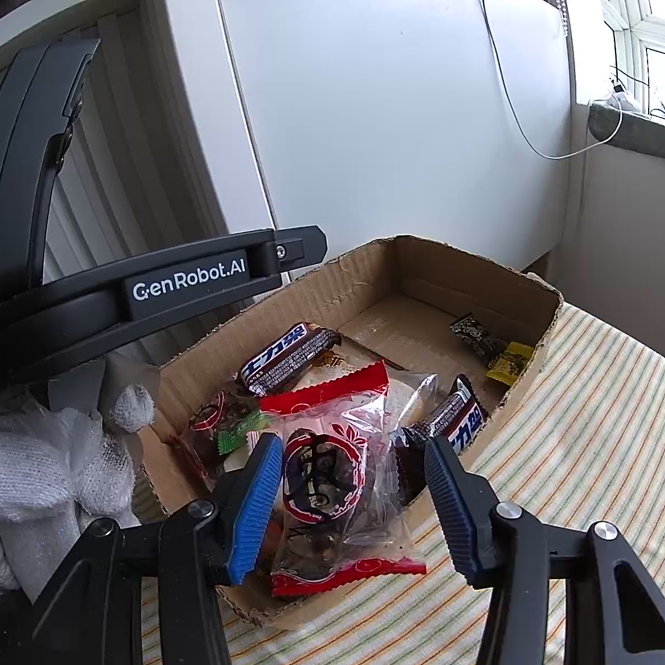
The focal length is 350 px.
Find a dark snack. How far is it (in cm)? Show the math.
Position in the image: (285, 361)
Endpoints: (250, 390), (323, 328)
Span in the image = sqrt((323 - 250)^2 + (390 - 328)^2) = 96 px
Real span ≈ 6.0 cm
Distance = focal length * real span / span in the image = 350 * 6.0 / 96 = 21.9 cm
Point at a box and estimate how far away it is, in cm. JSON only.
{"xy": [394, 295], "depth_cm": 32.2}
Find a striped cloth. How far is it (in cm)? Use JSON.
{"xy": [618, 437], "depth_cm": 17.9}
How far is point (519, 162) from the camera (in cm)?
41.4
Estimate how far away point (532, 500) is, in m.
0.167
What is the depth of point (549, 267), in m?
0.687
